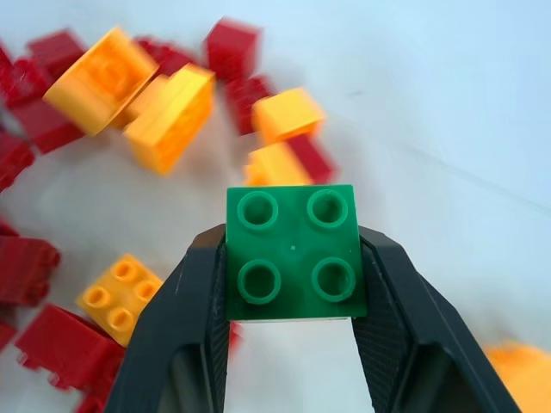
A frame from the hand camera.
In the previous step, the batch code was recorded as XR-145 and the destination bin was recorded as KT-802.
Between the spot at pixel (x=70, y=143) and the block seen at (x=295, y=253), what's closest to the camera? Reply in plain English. For the spot at pixel (x=70, y=143) versus the block seen at (x=295, y=253), closer to the camera is the block seen at (x=295, y=253).
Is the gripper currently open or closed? The gripper is closed around a green block.
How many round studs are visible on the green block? Four studs
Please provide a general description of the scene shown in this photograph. A dark gripper holds a green toy building block above a pale surface. Red and yellow-orange blocks are scattered below it, mostly on the left side of the view. The right side of the surface is largely clear, apart from a blurred orange object near the lower corner.
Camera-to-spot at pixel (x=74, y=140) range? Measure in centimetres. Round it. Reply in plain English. From the look of it, the spot at pixel (x=74, y=140) is 21 cm from the camera.
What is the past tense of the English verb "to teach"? Taught
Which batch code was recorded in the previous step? XR-145
